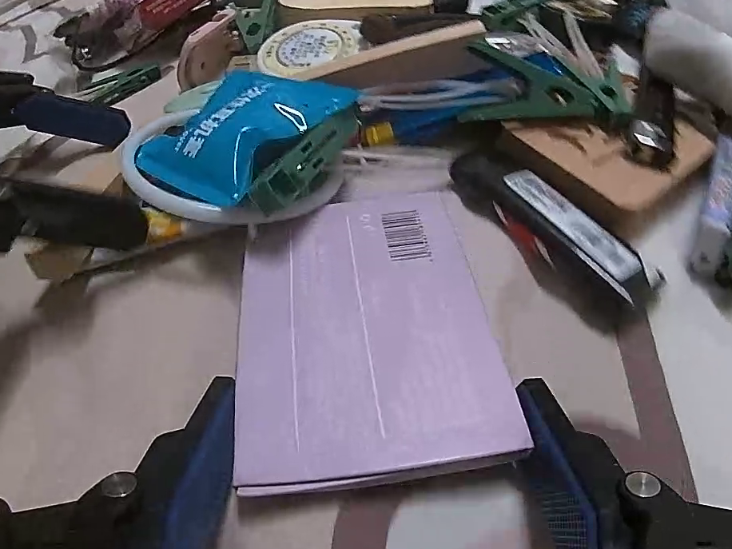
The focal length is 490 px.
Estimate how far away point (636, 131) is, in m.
0.153
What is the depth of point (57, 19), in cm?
34.6
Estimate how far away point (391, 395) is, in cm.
10.7
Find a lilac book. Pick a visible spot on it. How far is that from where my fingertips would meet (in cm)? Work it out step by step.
Where the fingertips would meet: pixel (384, 396), depth ≈ 12.9 cm
Lilac book: pixel (373, 372), depth ≈ 11.1 cm
Ahead = object depth - fingertip depth = 11.1 - 12.9 = -1.8 cm
Right of the fingertips ≈ -0.3 cm
Down from the fingertips ≈ -1.1 cm
Distance = √(ahead² + right² + down²) = √((-1.8)² + (-0.3)² + (-1.1)²) = 2.1 cm
